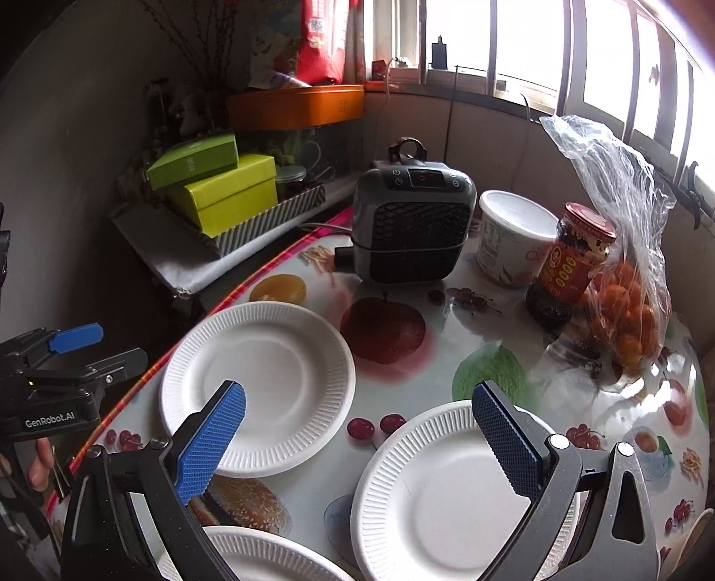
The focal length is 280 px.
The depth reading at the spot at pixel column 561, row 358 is 9 inches.
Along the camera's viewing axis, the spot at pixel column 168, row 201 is 18 inches out.
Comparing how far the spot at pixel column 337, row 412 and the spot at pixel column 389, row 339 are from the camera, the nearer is the spot at pixel column 337, row 412.
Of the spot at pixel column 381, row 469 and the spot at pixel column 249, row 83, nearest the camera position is the spot at pixel column 381, row 469.
